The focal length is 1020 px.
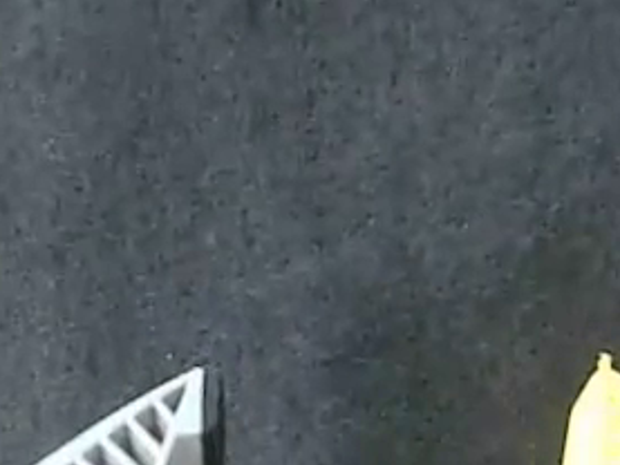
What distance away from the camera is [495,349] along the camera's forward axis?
14.0cm

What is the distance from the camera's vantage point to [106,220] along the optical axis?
152 millimetres

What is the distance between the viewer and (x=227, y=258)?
14.8cm

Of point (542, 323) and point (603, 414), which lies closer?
point (603, 414)

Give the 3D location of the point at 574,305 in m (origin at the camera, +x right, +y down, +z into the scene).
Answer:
(0.035, 0.010, 0.138)

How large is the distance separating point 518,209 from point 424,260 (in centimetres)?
1.5

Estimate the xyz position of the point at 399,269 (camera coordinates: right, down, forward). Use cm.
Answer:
(1.3, 0.5, 14.3)

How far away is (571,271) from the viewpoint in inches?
5.46

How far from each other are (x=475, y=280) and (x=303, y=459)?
0.035m

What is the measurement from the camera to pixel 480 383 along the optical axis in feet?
0.459

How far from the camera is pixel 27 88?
0.155 meters

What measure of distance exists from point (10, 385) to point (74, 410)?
1.1 centimetres

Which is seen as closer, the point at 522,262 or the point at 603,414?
the point at 603,414

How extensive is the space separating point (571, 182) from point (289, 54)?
0.044 meters

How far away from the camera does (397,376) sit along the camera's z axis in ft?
0.466

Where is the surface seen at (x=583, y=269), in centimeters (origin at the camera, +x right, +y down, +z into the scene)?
(3.6, 0.5, 13.8)

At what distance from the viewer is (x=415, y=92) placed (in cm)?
14.4

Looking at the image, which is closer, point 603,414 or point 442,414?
point 603,414

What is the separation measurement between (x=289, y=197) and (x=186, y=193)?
1.6 cm

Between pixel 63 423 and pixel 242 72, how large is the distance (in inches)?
2.31

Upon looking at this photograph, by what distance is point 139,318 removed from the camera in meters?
0.150
